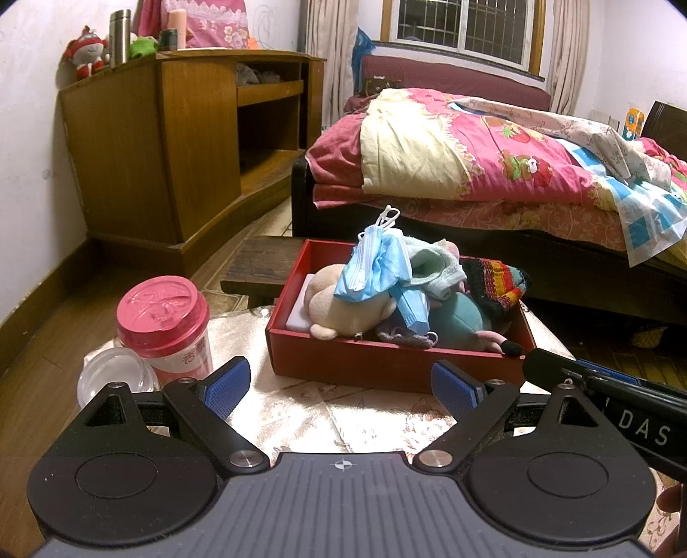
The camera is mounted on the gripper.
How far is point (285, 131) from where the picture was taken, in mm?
1447mm

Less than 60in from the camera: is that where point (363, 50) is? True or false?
False

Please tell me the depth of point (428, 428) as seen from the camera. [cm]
29.6cm

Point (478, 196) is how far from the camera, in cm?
49.5cm

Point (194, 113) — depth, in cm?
66.5cm

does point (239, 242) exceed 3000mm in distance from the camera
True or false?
False

